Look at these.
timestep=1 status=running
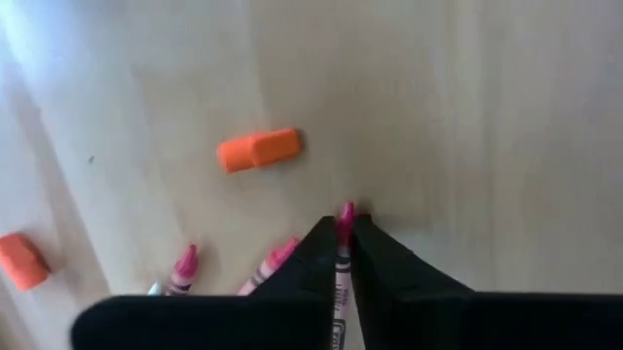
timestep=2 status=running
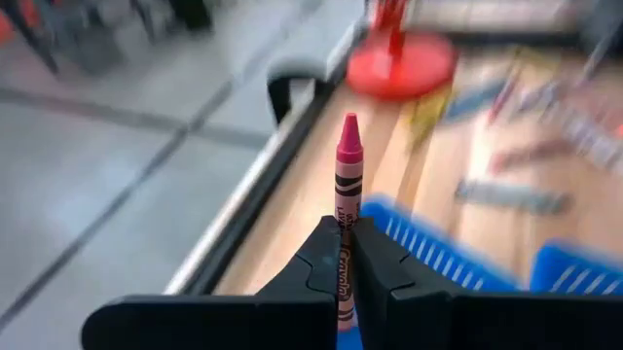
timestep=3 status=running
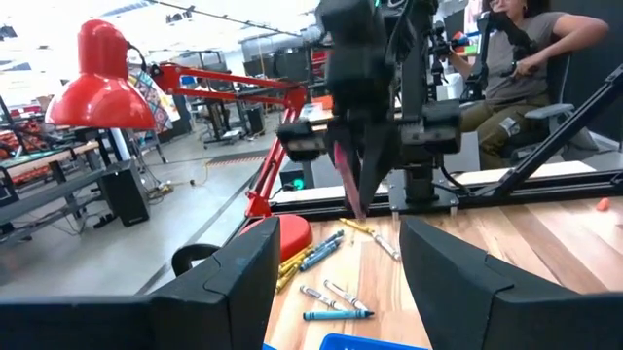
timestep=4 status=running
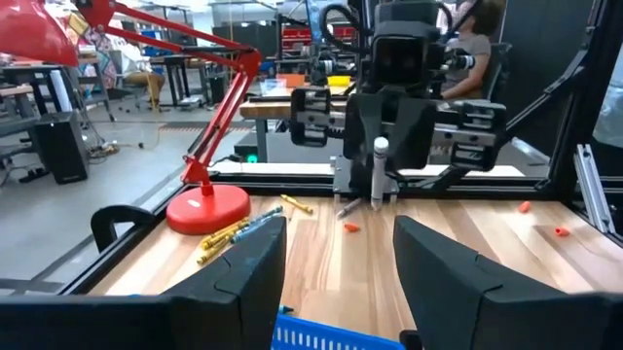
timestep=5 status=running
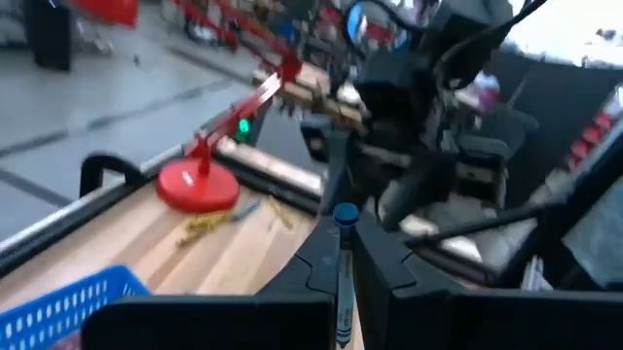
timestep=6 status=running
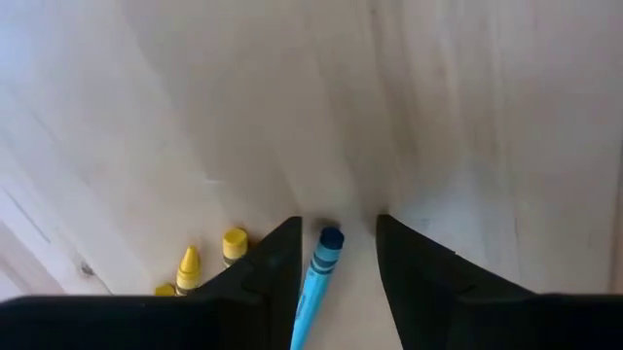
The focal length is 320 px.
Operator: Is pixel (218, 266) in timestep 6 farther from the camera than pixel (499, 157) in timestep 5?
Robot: No
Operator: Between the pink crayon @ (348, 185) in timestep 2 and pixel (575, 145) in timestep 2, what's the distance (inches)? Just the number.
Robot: 13.3
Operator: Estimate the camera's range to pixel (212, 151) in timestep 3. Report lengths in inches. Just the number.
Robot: 219.2
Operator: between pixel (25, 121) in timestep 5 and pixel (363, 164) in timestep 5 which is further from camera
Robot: pixel (25, 121) in timestep 5
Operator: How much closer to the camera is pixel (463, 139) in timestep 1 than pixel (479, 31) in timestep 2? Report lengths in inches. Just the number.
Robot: 14.6
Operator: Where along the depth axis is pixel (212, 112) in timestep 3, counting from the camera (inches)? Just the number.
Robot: 225.8
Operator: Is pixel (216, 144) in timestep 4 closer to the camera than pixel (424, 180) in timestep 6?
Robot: No
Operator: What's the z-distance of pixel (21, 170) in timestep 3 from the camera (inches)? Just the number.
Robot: 108.2
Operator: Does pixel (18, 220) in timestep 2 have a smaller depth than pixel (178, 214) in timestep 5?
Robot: No
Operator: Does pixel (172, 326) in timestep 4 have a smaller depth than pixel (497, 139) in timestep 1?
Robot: Yes
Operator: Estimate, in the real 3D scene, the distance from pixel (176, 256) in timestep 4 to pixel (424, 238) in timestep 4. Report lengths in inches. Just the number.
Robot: 18.1
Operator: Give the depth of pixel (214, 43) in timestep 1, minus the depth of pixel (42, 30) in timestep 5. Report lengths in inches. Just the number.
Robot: -100.3
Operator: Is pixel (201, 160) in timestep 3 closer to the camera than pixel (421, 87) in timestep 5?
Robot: No
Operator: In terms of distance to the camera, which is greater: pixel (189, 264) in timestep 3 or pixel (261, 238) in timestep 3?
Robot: pixel (189, 264) in timestep 3
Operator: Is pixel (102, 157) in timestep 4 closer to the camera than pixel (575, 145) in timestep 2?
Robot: No
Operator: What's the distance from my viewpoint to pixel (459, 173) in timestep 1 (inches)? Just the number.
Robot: 3.7
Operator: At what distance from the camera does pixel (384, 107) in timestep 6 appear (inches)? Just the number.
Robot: 3.3
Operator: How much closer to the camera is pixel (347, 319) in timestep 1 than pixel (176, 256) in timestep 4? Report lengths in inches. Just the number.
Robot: 13.8
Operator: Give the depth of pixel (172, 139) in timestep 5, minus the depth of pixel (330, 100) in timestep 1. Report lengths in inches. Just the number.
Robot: 94.1
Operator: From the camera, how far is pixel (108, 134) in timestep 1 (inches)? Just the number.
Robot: 4.3
